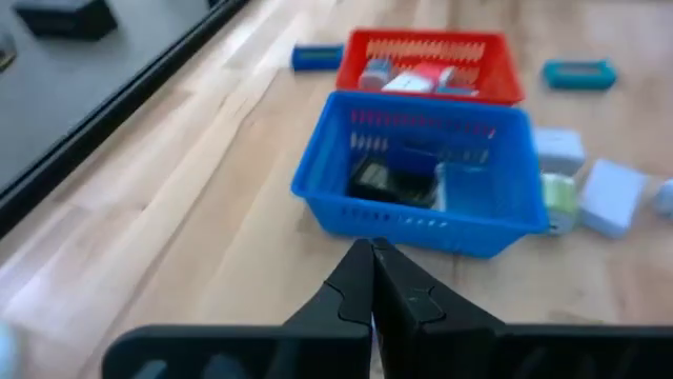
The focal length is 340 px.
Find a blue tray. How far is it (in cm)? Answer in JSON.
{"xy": [422, 223], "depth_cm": 21.1}
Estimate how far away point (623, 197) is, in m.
0.250
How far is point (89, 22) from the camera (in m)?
2.222
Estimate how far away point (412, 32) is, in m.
0.341
